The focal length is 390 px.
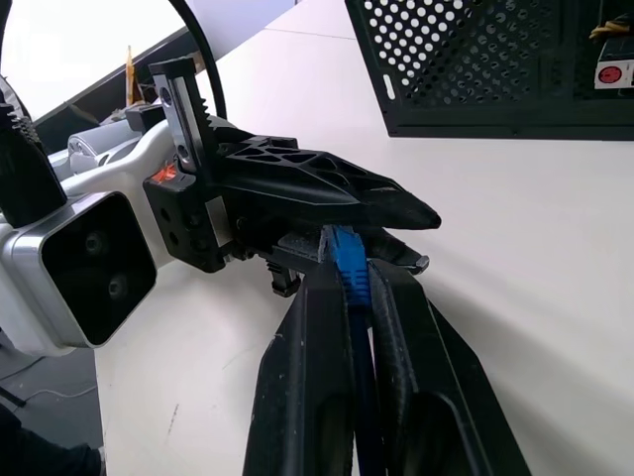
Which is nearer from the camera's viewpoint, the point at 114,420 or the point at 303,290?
the point at 303,290

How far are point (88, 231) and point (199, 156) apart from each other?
0.142ft

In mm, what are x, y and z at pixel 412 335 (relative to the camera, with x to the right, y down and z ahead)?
(17, 16, 65)

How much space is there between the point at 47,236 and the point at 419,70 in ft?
0.745

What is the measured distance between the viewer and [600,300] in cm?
16.4

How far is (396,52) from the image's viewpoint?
24.5cm

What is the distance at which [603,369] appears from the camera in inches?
5.80

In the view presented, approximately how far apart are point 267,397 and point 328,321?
0.054 feet

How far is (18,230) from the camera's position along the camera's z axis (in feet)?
0.372

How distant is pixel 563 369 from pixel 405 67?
0.193m

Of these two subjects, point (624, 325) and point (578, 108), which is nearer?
point (624, 325)

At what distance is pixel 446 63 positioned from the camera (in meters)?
0.236

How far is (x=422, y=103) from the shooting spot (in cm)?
26.6

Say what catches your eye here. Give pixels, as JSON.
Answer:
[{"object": "blue cable", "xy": [348, 260]}]

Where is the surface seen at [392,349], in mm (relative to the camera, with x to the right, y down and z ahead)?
(14, 19, 66)

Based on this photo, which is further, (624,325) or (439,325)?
(624,325)

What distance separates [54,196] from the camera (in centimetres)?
12.1

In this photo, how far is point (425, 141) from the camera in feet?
0.930
